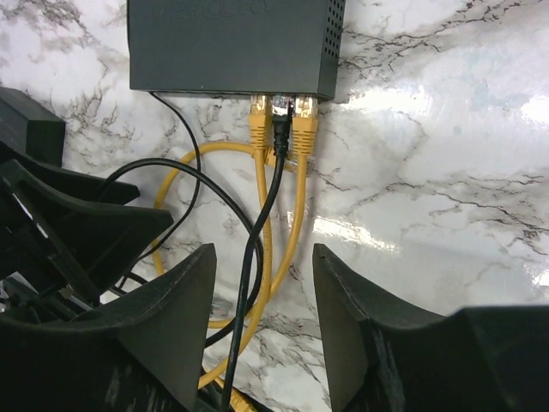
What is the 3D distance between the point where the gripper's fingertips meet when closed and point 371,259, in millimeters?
86

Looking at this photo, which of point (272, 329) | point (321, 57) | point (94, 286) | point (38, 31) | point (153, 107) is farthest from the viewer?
point (38, 31)

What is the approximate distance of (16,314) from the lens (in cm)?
42.8

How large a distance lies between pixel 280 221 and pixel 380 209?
6.9 cm

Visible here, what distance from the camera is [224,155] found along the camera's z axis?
0.252 m

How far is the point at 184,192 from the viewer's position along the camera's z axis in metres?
0.280

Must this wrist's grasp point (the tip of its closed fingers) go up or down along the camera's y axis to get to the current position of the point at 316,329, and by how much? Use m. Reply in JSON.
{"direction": "down", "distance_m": 0.065}

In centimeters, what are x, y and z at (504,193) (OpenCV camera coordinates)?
(11.3, -0.7, 16.5)

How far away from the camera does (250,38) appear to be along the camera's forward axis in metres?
0.196

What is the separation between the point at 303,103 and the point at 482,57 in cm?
9.2

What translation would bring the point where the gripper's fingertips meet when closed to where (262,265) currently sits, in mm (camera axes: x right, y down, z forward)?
(-4, 20, 84)

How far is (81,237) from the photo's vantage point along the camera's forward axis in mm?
213

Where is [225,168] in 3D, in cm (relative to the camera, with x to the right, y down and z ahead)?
(-3.9, -2.9, 25.3)

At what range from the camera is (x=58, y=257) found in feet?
0.644

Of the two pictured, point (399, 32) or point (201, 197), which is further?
point (201, 197)

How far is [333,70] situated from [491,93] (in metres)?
0.081

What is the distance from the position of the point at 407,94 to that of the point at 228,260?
173 mm

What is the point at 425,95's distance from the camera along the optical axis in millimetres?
176

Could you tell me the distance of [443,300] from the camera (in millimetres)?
188

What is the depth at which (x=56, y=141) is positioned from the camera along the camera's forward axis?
35.6 cm

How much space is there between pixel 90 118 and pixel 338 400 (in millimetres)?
344

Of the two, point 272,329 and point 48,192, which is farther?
point 272,329

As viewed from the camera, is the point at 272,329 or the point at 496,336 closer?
the point at 496,336

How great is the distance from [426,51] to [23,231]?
0.815 ft

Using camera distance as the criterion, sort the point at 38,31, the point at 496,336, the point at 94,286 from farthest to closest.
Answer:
the point at 38,31 > the point at 94,286 > the point at 496,336

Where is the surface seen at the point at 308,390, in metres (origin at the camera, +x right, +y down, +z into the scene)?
(0.023, 0.135, 0.247)

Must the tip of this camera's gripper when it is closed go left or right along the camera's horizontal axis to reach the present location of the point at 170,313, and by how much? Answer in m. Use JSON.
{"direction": "left", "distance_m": 0.022}
